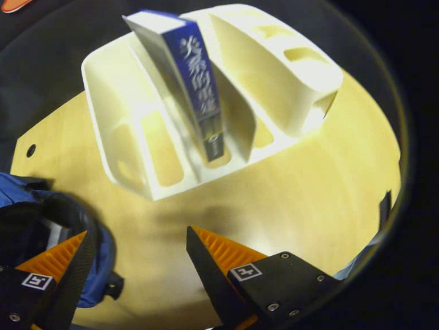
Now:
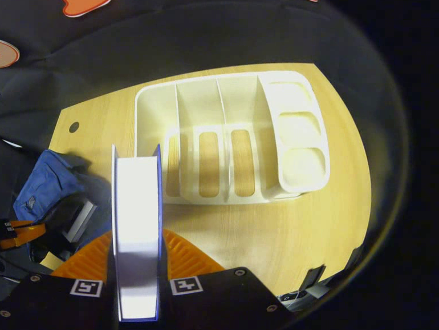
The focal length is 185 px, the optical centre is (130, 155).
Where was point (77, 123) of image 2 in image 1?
[33, 145]
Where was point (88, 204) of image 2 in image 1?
[54, 226]
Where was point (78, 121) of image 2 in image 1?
[34, 143]
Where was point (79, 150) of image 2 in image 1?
[39, 172]
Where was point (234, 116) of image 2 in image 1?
hidden
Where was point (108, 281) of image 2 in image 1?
on the gripper
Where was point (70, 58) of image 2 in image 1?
[11, 63]
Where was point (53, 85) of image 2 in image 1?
[0, 104]
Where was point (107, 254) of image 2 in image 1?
on the gripper
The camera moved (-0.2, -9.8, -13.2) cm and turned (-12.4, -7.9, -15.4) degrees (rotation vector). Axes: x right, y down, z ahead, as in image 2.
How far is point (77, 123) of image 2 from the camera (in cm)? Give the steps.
Match in image 1: (33, 145)
Lens distortion: too large to triangulate
Depth by eye ≈ 71.1 cm
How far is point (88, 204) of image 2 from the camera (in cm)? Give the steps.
Match in image 1: (54, 226)
Lens distortion: too large to triangulate
Depth by eye ≈ 47.6 cm
